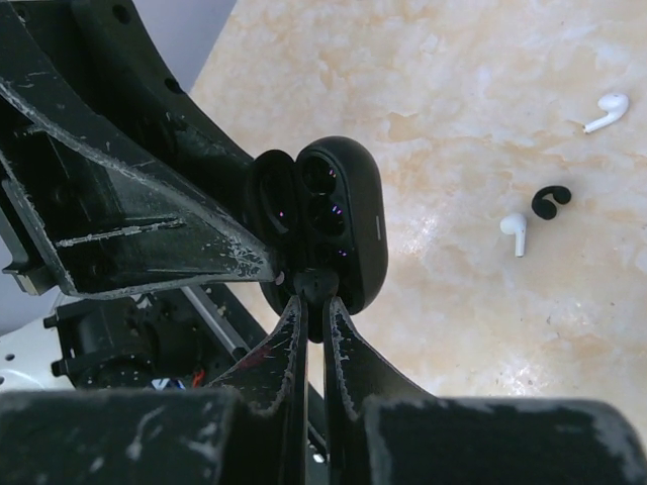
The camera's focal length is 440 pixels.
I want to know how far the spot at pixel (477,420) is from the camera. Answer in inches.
1.3 inches.
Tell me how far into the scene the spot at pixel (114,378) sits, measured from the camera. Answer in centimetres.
Roughly 39.5 centimetres from the viewpoint.
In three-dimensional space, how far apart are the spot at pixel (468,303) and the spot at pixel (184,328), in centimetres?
Estimated: 31.1 centimetres.
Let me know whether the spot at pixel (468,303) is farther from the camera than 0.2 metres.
yes
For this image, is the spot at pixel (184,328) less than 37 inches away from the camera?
yes
